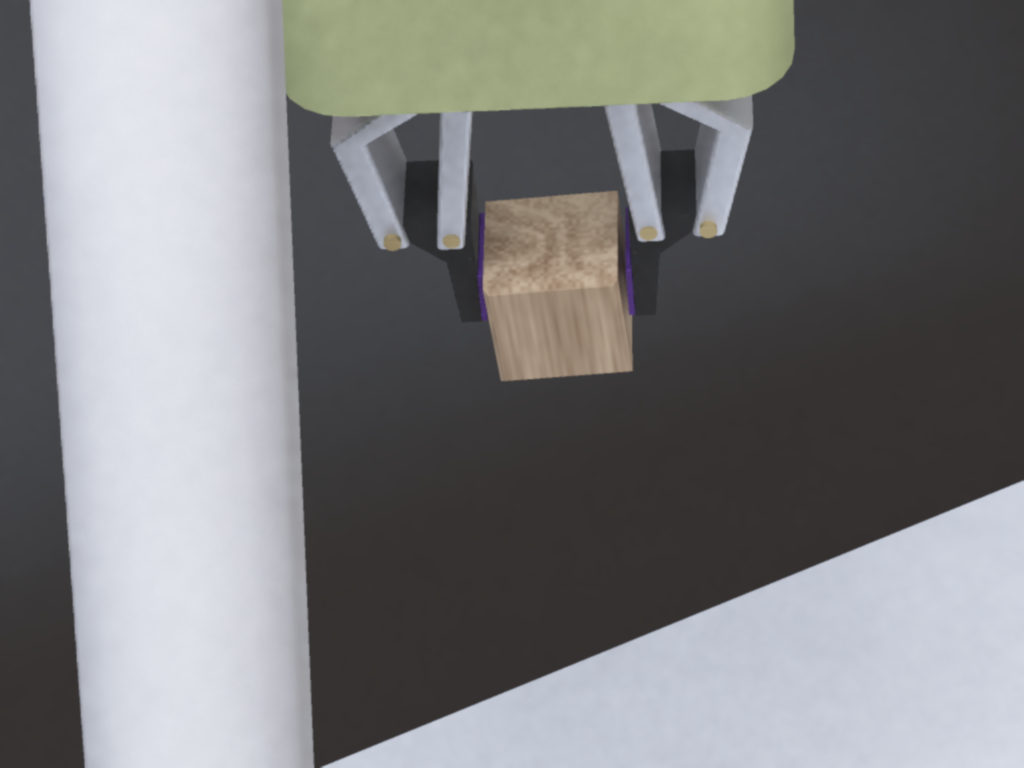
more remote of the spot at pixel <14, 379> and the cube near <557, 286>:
The spot at pixel <14, 379>.
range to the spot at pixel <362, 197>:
0.89 metres.
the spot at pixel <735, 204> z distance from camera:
1.33 metres.
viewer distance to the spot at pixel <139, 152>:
0.60 metres.
